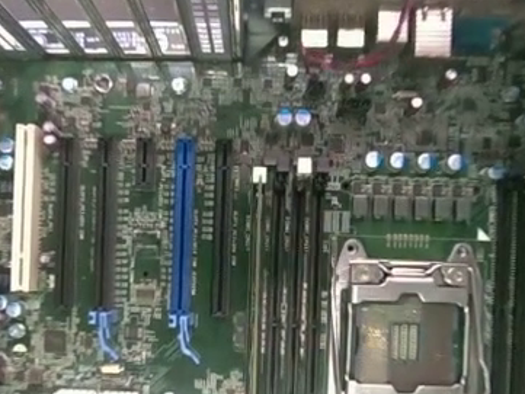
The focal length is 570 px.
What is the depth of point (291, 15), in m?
0.279
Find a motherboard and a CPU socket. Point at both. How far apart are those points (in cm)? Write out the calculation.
Motherboard: at (317, 269), depth ≈ 29.5 cm
CPU socket: at (407, 365), depth ≈ 29.2 cm
Difference in the image plane ≈ 6.7 cm
Depth difference = 29.5 - 29.2 = 0.3 cm
Straight-line distance = √(difference in the image plane² + depth difference²) = √(6.7² + 0.3²) = 6.7 cm
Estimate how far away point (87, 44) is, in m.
0.284
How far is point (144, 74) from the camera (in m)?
0.303
